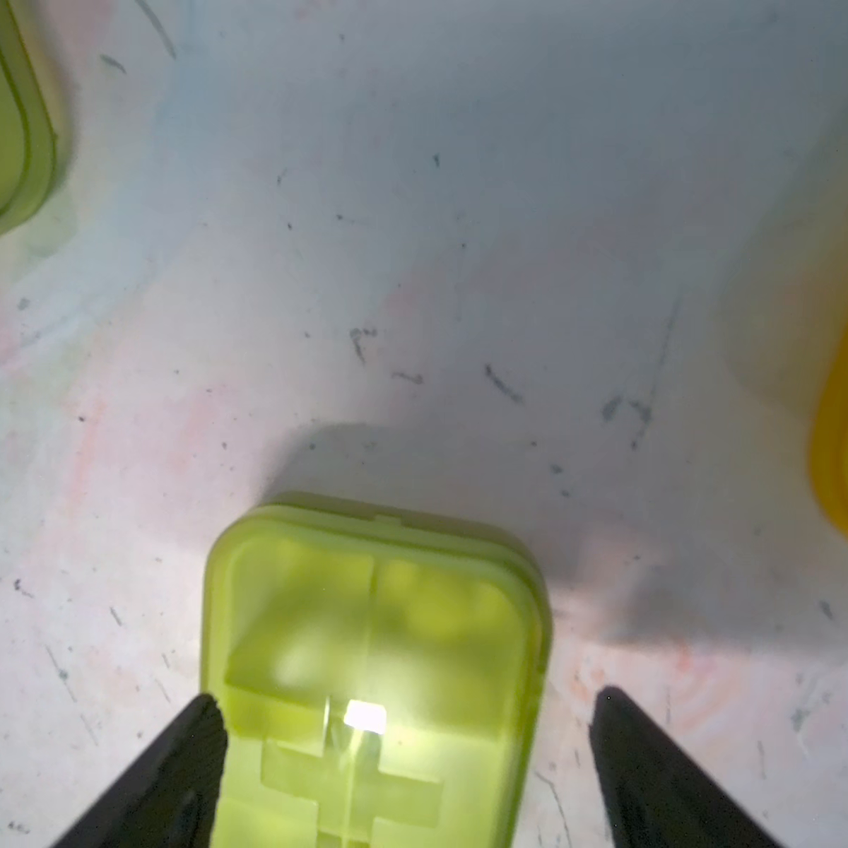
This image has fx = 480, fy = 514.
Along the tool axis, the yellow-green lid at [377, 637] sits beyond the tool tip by 7 millimeters.
